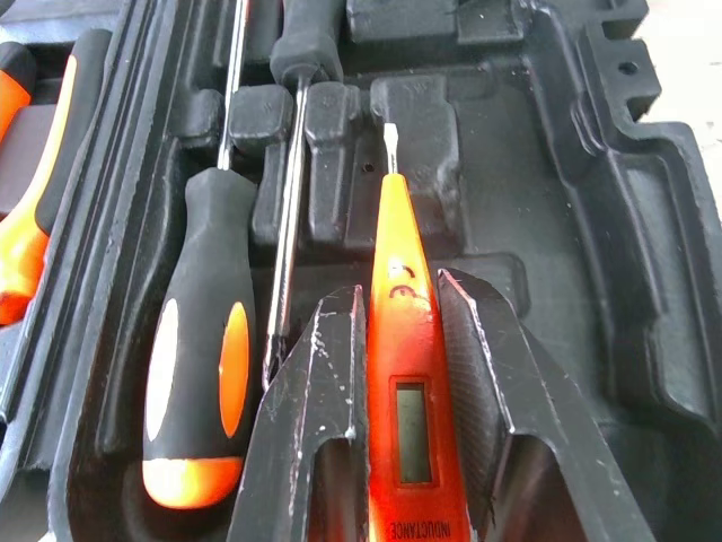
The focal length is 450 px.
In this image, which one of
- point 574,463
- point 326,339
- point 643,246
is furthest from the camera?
point 643,246

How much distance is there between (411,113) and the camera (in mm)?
118

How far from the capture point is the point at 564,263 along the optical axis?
11.6 centimetres

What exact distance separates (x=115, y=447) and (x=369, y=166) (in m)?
0.093

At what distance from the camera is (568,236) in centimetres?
11.9

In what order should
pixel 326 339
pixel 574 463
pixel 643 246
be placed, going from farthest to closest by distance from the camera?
1. pixel 643 246
2. pixel 326 339
3. pixel 574 463

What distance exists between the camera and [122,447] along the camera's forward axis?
94mm

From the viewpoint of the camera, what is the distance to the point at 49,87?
0.155 m

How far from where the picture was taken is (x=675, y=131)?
10.2cm

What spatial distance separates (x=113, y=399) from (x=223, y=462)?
0.029 metres

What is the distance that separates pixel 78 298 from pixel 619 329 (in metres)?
0.127

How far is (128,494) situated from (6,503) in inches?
0.89

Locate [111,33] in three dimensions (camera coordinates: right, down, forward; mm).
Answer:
(-81, -76, 140)

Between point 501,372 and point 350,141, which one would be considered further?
point 350,141

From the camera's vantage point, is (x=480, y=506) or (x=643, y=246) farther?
(x=643, y=246)

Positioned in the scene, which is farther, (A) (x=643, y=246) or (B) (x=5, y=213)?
(B) (x=5, y=213)

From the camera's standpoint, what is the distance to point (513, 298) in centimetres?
11.2

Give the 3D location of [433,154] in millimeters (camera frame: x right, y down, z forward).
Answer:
(18, -30, 113)

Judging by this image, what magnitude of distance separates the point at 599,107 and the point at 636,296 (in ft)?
0.163

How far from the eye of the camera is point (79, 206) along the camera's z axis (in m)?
0.112

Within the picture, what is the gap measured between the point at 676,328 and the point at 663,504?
38 millimetres

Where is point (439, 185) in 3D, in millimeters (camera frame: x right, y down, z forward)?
(19, -21, 111)

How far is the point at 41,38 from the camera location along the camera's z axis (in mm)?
153
